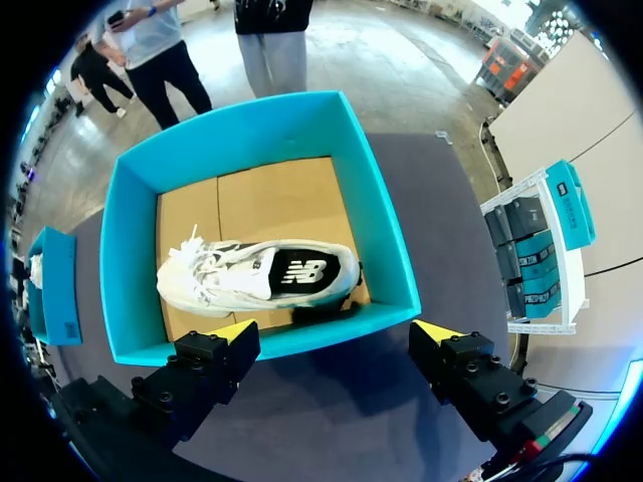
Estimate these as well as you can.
I wonder if the spot at pixel <418, 202> is further away from the camera than the spot at pixel <471, 94>.
=> no
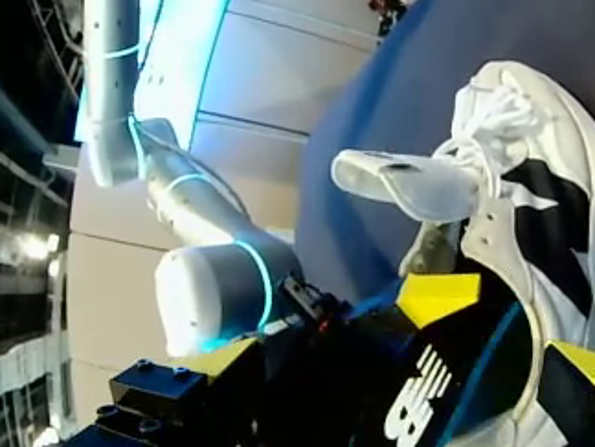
I wonder if the spot at pixel <151, 107> is further away from the camera than the spot at pixel <351, 265>.
=> yes
